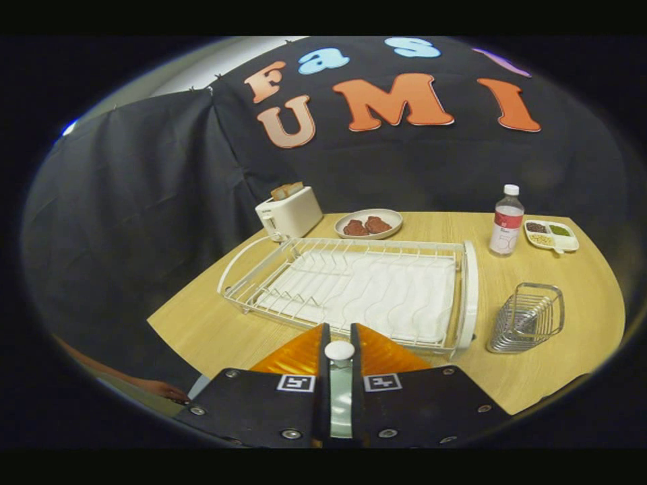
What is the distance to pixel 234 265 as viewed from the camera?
0.66 metres

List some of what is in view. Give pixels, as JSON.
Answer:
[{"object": "spoon", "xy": [339, 391]}, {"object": "wooden table", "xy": [569, 337]}]

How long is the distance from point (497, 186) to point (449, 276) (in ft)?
1.37

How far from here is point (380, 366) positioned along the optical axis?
0.08 meters

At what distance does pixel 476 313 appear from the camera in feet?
0.53

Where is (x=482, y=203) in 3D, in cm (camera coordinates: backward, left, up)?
(-54.2, -48.4, 14.6)

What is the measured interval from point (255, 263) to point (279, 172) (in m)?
0.48

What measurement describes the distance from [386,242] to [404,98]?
0.49m

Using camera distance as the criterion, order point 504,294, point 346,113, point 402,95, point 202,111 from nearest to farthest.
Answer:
point 504,294 → point 402,95 → point 346,113 → point 202,111

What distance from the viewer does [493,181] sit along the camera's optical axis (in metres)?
0.49

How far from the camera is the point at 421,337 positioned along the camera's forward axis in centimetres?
26.4

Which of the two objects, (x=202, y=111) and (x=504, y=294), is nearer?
(x=504, y=294)

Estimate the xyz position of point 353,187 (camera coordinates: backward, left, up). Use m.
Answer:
(-0.750, -0.104, 0.222)

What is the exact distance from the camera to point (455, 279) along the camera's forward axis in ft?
1.12

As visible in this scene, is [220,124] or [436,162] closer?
[436,162]

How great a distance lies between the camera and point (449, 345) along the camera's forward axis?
0.777 feet

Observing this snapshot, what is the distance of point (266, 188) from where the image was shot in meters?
0.94

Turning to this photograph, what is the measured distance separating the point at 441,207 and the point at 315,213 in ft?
1.35
